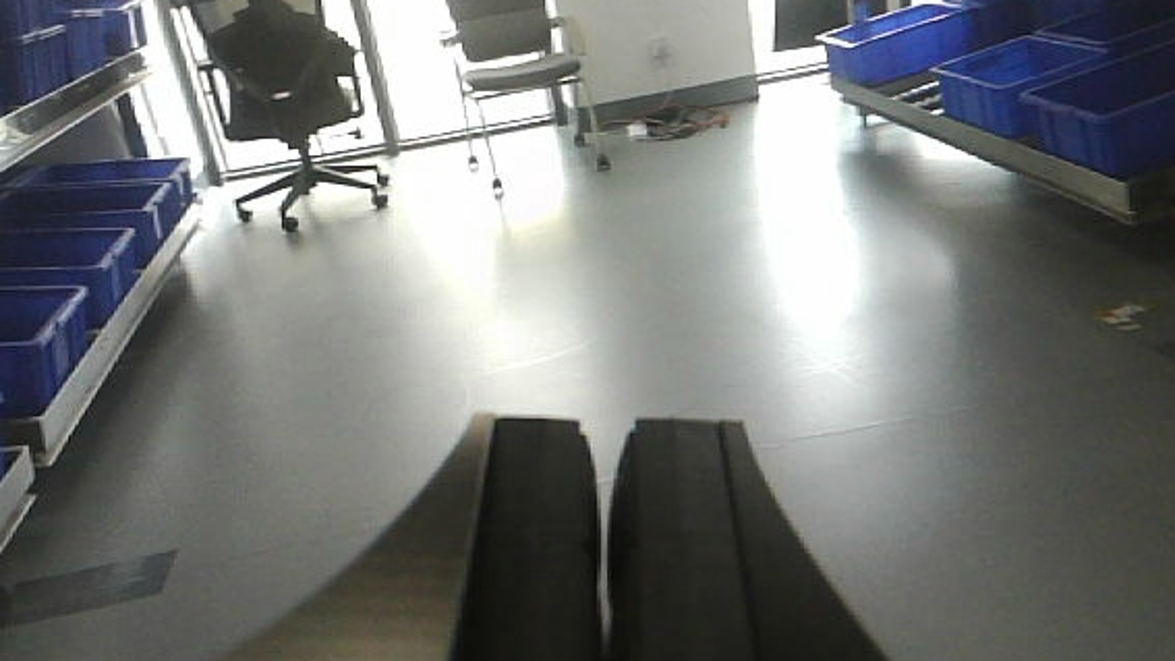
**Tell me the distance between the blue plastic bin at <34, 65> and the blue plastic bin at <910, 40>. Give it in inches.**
~106.3 in

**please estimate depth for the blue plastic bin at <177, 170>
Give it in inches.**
~134.4 in

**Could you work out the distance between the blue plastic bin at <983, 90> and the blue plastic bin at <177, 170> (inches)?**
~98.7 in

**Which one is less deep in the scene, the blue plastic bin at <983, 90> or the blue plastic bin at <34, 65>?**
the blue plastic bin at <34, 65>

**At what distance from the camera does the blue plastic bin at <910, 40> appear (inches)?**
~140.1 in

